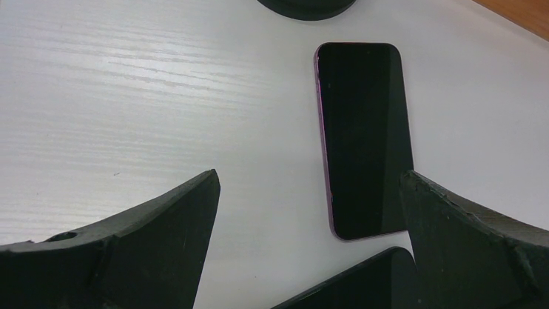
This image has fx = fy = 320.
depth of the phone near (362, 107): 243 mm.
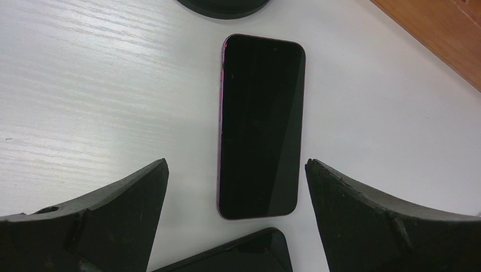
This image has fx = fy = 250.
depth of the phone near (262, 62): 196 mm.
